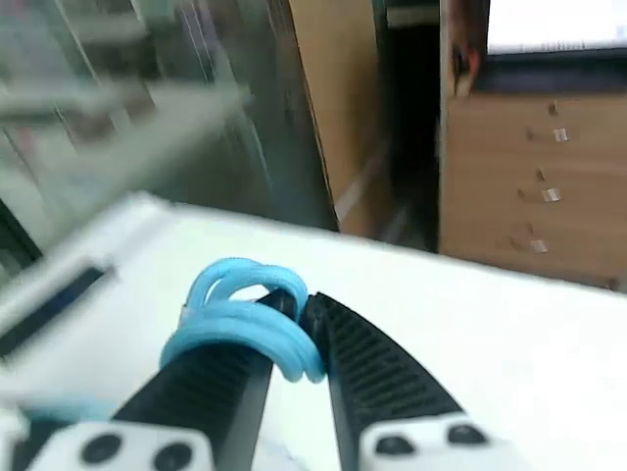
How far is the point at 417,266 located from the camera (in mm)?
532

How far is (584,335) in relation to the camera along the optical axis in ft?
1.397

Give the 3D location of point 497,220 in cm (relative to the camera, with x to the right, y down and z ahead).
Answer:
(52.9, -4.7, 134.3)

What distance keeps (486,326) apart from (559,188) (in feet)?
2.948

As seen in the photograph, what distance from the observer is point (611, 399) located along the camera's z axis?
0.374 meters

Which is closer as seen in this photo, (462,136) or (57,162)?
(57,162)

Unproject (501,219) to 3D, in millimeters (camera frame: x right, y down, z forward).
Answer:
(537, -50, 1334)

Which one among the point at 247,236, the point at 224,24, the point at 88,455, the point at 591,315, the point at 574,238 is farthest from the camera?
the point at 574,238

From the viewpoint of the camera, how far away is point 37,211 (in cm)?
68.7

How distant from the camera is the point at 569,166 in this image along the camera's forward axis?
1.137m

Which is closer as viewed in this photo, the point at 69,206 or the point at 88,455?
the point at 88,455

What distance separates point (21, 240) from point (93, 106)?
0.247m

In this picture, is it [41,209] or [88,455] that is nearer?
[88,455]

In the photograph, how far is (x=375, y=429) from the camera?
0.080m

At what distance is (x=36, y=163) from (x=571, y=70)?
118.1 centimetres

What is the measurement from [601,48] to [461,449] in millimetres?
1322

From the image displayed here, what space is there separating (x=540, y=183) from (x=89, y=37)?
1095 millimetres

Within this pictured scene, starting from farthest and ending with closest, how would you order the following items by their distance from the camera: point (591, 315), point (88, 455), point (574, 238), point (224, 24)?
point (574, 238) > point (224, 24) > point (591, 315) > point (88, 455)

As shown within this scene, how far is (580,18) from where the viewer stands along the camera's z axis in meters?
1.079

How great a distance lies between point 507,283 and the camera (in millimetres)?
491

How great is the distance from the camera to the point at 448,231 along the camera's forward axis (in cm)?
144.9

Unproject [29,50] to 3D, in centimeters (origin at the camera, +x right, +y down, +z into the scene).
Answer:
(-42.3, -26.8, 63.7)

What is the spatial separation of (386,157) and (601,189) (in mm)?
738
